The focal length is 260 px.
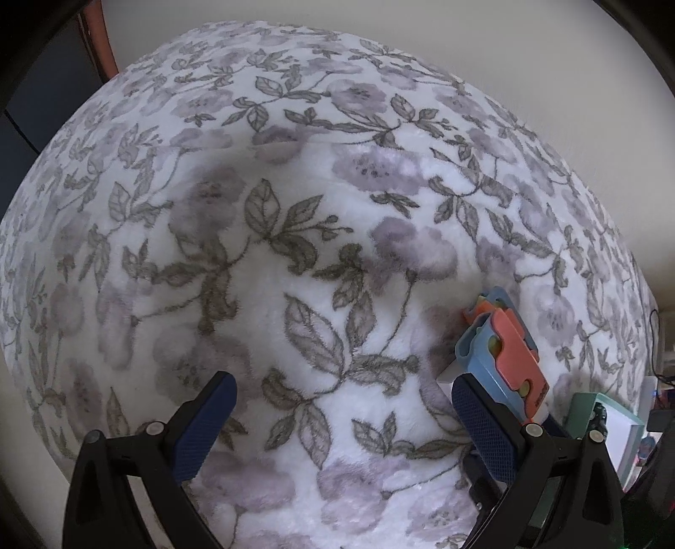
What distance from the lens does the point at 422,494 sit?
13.7cm

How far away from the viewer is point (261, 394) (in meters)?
0.14

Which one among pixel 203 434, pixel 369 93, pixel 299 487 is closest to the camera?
pixel 203 434

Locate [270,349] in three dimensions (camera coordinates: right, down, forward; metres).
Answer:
(-0.043, 0.031, 0.148)

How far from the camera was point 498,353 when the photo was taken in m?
0.12

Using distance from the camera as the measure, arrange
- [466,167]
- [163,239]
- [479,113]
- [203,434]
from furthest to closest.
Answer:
[479,113] → [466,167] → [163,239] → [203,434]

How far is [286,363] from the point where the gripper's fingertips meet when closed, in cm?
3.7

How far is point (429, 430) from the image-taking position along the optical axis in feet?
0.49

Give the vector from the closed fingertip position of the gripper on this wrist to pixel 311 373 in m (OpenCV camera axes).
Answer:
(-0.018, 0.010, 0.018)

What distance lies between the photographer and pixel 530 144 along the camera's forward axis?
0.783 ft

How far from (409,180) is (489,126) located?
0.591 feet

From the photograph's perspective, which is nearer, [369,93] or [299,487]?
[299,487]

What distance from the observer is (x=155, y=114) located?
0.588ft

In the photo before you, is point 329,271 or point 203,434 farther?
point 329,271

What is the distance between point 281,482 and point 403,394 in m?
0.10

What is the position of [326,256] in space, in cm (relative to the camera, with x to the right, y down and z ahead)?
(-1.0, -2.6, 16.5)

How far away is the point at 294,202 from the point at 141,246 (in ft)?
0.40

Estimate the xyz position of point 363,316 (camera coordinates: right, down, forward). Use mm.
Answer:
(13, 12, 160)

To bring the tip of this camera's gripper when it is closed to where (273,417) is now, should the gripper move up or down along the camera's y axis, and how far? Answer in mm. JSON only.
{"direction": "down", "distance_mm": 37}

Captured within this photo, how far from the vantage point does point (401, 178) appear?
0.18m

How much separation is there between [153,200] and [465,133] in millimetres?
308

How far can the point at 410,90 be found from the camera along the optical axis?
22.5 centimetres

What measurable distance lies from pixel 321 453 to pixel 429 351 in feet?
0.31

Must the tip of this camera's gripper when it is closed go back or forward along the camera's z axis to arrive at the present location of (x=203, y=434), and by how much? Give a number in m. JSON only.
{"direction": "back", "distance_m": 0.056}

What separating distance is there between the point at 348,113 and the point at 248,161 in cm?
10.8

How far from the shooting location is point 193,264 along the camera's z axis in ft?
0.50

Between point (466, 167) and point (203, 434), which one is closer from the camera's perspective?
point (203, 434)
